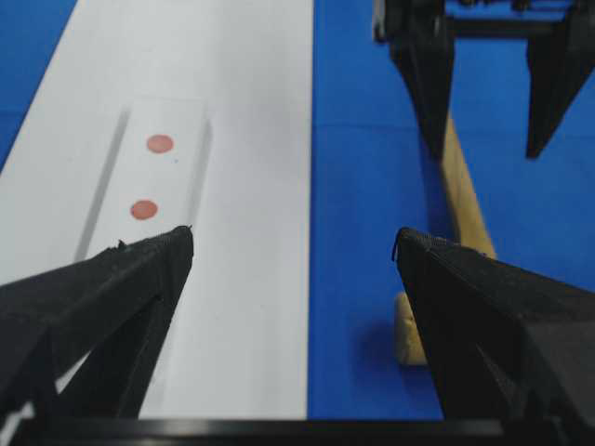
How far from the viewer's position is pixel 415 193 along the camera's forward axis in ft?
1.463

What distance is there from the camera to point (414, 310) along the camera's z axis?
149 mm

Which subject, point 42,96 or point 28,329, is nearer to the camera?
point 28,329

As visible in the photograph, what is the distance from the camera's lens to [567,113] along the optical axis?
51.0 cm

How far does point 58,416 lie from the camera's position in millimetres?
95

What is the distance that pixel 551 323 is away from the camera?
0.092 metres

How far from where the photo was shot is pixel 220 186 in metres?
0.437

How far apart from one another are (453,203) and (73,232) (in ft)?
0.872

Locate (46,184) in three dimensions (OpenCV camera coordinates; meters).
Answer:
(-0.176, -0.026, 0.430)

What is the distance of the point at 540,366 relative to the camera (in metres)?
0.087

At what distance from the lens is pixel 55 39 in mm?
533

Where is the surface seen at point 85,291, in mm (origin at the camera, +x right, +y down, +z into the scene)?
(-37, 13, 108)

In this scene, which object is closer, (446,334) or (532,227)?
(446,334)

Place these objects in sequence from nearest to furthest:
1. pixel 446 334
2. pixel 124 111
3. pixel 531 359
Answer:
pixel 531 359, pixel 446 334, pixel 124 111

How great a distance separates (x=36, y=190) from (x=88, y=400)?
33.7cm

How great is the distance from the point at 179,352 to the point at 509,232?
24.7 cm

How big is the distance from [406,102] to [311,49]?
4.11 inches

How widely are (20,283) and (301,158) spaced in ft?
1.174

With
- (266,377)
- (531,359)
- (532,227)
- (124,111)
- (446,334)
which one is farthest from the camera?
(124,111)

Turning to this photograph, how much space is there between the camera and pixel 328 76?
52.2 centimetres

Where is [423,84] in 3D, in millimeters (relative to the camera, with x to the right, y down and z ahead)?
(68, -68, 298)

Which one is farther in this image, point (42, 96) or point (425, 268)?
point (42, 96)

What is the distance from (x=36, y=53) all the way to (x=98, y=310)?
1.581ft
